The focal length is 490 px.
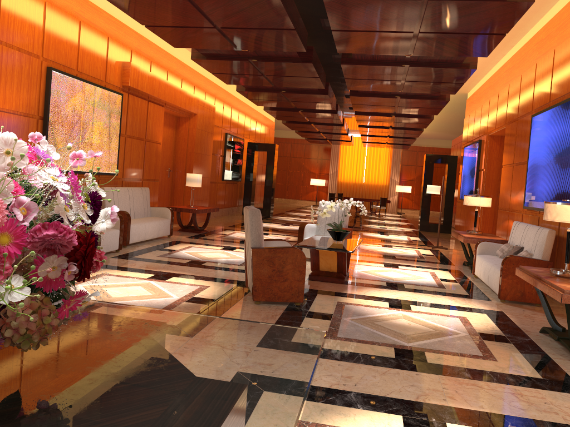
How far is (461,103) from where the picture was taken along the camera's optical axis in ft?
51.7

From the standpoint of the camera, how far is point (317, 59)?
8855mm

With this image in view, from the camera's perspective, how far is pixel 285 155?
28400 millimetres

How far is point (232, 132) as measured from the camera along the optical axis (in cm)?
1569

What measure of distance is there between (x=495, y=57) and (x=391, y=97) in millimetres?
2244

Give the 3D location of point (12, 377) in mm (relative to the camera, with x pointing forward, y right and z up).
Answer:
(1184, -654, -442)

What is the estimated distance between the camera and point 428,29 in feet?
20.1

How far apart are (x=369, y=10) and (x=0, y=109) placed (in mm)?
4595

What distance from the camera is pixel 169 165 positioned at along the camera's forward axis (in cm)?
1199

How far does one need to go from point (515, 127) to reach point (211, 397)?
8779mm

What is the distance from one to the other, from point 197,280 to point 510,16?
466 cm

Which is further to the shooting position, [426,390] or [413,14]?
[413,14]

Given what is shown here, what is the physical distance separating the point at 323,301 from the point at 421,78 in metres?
5.09

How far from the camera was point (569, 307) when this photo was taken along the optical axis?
156 inches

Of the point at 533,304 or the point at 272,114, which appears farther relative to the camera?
the point at 272,114

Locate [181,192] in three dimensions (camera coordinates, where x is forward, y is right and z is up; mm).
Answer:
(12171, -2562, 28)

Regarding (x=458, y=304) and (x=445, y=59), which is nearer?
(x=458, y=304)

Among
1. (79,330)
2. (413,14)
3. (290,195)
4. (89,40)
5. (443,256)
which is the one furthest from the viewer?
(290,195)

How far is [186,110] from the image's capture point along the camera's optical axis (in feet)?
37.9

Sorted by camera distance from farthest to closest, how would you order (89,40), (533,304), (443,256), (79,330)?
(443,256)
(89,40)
(533,304)
(79,330)

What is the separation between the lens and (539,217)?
23.3 ft

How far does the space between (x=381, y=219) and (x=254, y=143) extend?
6.52m

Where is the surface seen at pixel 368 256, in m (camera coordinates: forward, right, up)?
(9.09, 1.54, -1.16)
